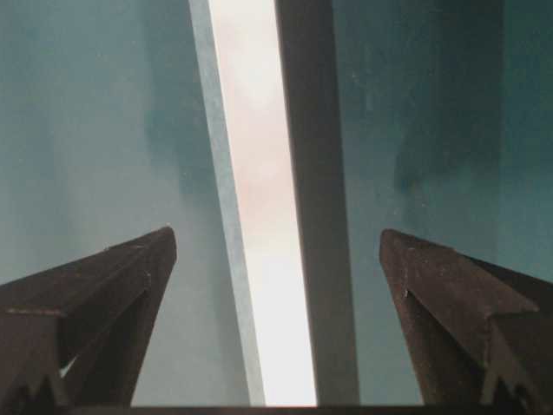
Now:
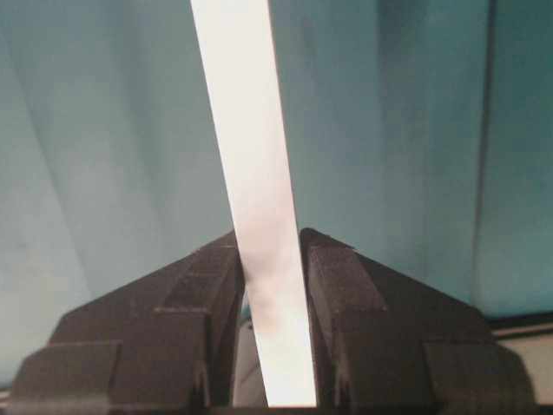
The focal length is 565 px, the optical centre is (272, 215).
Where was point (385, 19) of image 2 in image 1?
out of view
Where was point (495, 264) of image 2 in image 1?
out of view
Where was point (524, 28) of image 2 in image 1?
out of view
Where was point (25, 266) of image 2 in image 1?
out of view
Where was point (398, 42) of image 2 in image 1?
out of view
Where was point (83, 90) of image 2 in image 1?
out of view
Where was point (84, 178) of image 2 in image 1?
out of view
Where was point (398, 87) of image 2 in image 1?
out of view
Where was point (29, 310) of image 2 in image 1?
out of view
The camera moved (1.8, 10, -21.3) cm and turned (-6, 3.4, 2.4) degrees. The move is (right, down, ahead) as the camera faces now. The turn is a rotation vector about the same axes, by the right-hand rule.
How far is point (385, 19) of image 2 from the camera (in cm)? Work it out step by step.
Same point in image 1: out of view, so can't triangulate
Depth by eye ≈ 37.4 cm
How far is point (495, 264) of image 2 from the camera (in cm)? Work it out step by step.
Same point in image 1: out of view, so can't triangulate
Depth by eye ≈ 46.1 cm
